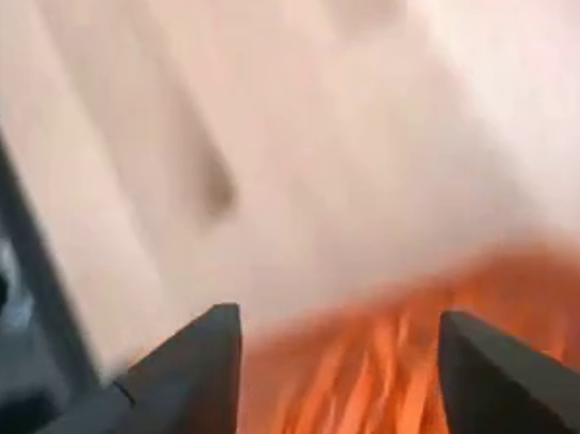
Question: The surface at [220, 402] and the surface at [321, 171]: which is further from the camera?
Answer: The surface at [321, 171]

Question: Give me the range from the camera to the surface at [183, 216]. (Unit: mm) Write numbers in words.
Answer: Two hundred sixty-one millimetres

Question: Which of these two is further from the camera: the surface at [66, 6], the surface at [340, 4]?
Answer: The surface at [66, 6]

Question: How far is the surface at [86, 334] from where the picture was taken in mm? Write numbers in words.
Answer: Two hundred seventy-three millimetres

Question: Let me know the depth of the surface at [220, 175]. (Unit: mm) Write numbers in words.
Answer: Two hundred fifty-six millimetres

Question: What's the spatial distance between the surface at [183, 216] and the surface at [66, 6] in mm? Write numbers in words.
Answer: One hundred thirteen millimetres

